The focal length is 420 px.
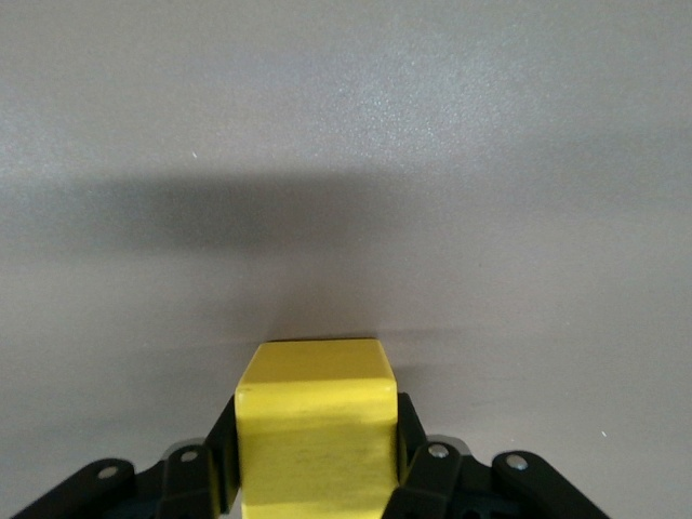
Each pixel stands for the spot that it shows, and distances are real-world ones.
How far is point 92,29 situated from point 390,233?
0.410ft

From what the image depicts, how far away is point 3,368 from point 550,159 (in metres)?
0.230

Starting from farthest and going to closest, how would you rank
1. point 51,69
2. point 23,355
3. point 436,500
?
point 23,355, point 51,69, point 436,500

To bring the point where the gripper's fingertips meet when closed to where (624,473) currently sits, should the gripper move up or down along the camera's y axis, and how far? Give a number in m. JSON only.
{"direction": "down", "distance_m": 0.037}

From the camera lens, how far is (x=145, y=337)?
16.6cm

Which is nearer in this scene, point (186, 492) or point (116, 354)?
point (186, 492)

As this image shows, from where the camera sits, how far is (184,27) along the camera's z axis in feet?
0.465

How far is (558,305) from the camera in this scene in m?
0.169

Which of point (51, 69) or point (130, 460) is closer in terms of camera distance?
point (51, 69)

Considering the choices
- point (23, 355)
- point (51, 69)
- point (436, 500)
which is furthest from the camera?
point (23, 355)

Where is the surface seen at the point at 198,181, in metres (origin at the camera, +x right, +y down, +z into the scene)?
(-0.055, -0.029, 0.154)

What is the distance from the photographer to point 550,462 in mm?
186

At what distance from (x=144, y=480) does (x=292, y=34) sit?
5.70 inches

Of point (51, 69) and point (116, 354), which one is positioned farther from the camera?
point (116, 354)

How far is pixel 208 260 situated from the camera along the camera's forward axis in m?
0.160

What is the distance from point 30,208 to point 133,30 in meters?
0.075

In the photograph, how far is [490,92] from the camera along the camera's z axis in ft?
0.491

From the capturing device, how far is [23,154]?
149 millimetres

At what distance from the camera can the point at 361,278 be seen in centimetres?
16.4

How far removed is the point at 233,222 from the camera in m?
0.158

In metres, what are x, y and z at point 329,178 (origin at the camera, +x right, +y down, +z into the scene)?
(-0.007, -0.030, 0.155)

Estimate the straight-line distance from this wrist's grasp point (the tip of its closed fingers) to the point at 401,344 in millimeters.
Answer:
42

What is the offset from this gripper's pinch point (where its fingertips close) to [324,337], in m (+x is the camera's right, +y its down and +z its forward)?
(0.001, -0.029, 0.006)

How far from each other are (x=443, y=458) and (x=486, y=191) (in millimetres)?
96

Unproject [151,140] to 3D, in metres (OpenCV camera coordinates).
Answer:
(-0.071, -0.044, 0.150)

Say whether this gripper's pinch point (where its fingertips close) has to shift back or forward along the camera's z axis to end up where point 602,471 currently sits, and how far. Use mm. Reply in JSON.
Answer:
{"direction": "forward", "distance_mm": 24}

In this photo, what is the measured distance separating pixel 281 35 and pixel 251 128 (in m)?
0.033
